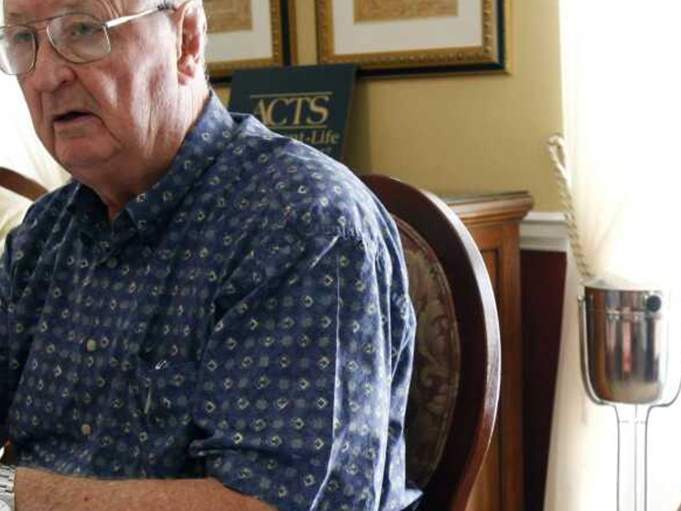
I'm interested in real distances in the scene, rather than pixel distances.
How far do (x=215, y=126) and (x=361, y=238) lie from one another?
0.28m

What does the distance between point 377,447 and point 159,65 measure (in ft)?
1.76

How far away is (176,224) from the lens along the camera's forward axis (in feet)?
5.12

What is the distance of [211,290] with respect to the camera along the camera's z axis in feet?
4.87

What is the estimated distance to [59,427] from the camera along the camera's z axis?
163cm

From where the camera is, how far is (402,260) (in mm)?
1534

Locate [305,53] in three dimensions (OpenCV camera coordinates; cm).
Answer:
(-10, -58, 386)

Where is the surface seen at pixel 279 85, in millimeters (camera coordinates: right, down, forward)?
(-167, -474, 3801)

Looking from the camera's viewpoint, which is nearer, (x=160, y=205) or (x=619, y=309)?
(x=160, y=205)

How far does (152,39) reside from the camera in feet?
5.32

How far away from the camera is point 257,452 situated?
134 cm

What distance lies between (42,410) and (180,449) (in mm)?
243

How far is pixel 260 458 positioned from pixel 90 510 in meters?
0.17

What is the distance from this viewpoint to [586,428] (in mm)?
3172

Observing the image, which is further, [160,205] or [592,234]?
[592,234]

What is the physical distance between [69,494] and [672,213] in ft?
6.38

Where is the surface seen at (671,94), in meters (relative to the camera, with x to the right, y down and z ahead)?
(0.74, -0.36, 2.95)

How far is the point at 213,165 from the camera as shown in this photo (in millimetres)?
1576

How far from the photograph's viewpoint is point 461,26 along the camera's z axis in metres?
3.44

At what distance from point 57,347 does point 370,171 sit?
2208 mm
